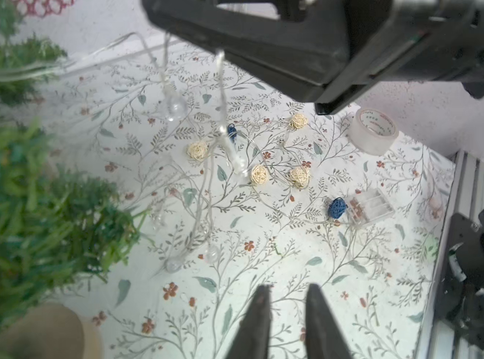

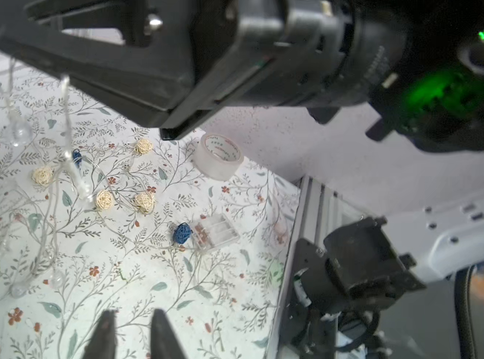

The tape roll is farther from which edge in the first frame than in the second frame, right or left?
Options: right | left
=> left
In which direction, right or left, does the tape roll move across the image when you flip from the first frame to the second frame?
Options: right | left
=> left
